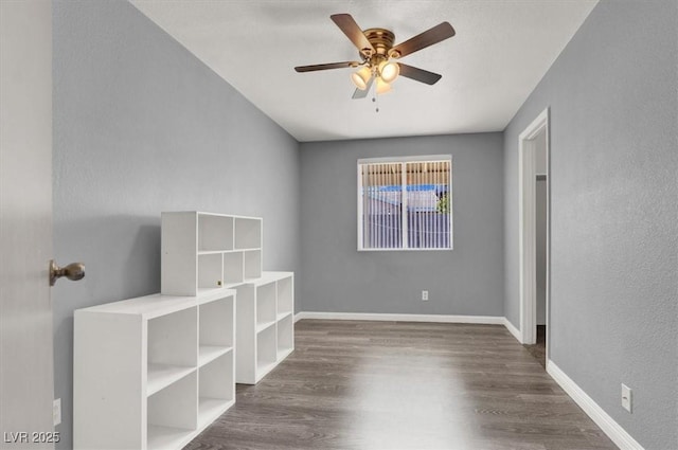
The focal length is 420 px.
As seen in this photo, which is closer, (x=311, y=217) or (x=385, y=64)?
(x=385, y=64)

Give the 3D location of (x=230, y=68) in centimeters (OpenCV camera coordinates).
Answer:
(-86, -125, 338)

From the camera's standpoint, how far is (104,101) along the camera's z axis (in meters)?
2.28

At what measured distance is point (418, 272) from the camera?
5.62 m

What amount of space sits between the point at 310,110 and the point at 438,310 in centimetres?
302

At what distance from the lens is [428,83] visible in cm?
291

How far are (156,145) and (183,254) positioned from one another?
0.75 meters

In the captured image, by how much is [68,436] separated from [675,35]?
319 cm

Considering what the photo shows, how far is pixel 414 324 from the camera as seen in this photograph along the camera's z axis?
5363 millimetres

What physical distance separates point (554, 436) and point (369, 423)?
102 centimetres

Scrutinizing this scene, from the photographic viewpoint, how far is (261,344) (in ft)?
12.2

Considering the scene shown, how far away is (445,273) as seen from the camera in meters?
5.56

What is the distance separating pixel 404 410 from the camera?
8.80 ft

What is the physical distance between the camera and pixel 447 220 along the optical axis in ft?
18.6

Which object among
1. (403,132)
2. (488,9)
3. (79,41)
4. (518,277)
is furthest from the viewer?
(403,132)

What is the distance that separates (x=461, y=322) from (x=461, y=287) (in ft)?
1.46

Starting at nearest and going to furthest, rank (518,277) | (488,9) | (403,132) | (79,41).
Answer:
(79,41) < (488,9) < (518,277) < (403,132)

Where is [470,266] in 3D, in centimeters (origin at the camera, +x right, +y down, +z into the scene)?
(171, 54, 551)

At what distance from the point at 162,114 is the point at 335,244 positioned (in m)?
3.39

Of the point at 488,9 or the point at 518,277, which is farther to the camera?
the point at 518,277

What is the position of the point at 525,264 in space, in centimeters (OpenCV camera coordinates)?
(193, 40, 438)

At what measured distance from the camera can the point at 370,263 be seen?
576 cm

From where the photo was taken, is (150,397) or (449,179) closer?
(150,397)
